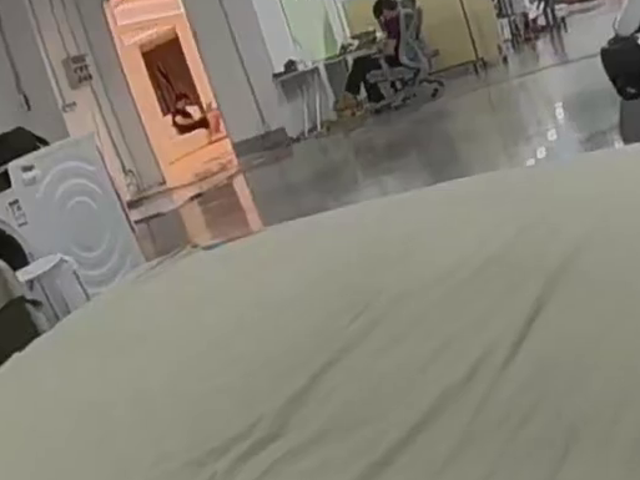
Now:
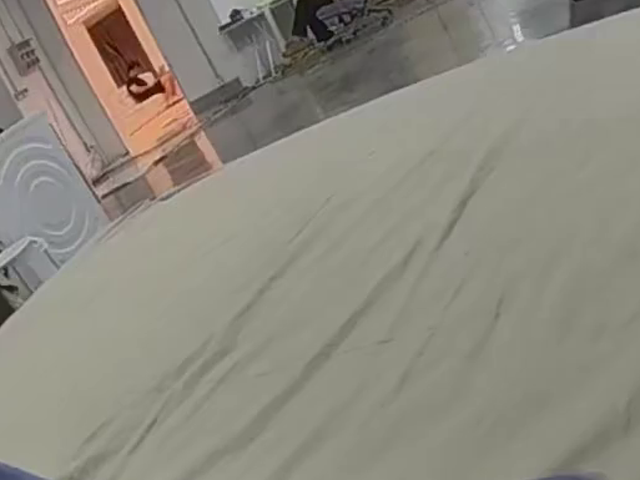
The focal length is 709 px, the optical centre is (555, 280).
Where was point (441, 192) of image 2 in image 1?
[505, 305]
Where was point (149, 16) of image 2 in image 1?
[204, 52]
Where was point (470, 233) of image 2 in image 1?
[538, 358]
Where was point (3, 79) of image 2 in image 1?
[53, 88]
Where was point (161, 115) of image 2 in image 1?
[202, 150]
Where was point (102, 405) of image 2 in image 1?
[137, 467]
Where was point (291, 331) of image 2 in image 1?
[346, 430]
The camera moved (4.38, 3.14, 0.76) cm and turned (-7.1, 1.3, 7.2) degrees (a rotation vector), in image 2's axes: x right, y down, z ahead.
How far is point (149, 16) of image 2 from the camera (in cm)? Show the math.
Same point in image 1: (204, 52)
Lens distortion: too large to triangulate
Depth ≈ 653.9 cm
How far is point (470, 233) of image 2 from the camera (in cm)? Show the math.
Same point in image 1: (538, 358)
Lens distortion: small
Corrected for the turn = (538, 358) rotated by (7.1, -1.3, -7.2) degrees = (526, 273)
Parallax in x = 526 - 470 = 56 px
Pixels from centre = 526 - 555 = -29 px
Depth = (focal length * move right - pixels from centre * move ahead) / parallax = (709 * 4.38 - (-29) * 0.76) / 56 = (3105.42 - (-22.04)) / 56 = 3127.46 / 56 = 55.8 cm
